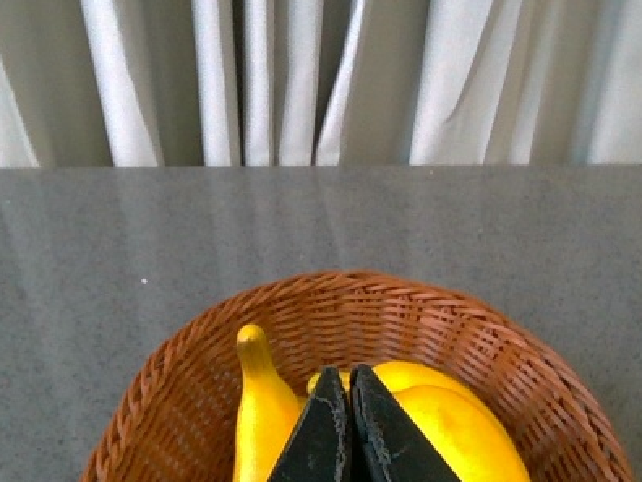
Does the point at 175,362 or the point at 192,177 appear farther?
the point at 192,177

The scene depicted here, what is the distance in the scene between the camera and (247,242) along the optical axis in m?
0.560

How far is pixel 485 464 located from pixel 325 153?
0.422m

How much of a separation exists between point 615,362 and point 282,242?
273mm

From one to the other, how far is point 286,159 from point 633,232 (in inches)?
13.21

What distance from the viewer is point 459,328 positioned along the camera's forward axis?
384mm

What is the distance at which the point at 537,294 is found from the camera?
1.644 feet

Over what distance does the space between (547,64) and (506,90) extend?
0.146 ft

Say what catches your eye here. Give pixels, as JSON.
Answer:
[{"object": "bananas", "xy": [467, 453]}]

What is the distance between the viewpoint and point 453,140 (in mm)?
661

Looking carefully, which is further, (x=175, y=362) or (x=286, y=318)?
(x=286, y=318)

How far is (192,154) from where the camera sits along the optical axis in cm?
70.0

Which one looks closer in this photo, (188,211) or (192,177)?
(188,211)

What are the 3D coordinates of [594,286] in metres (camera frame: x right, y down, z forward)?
(0.213, 0.035, 0.510)

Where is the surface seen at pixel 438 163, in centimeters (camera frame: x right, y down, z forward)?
(12.2, -8.1, 68.0)

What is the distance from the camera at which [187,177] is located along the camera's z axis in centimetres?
65.8

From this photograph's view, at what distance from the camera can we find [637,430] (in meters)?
0.393

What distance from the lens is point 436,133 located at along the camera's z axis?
65.3 cm
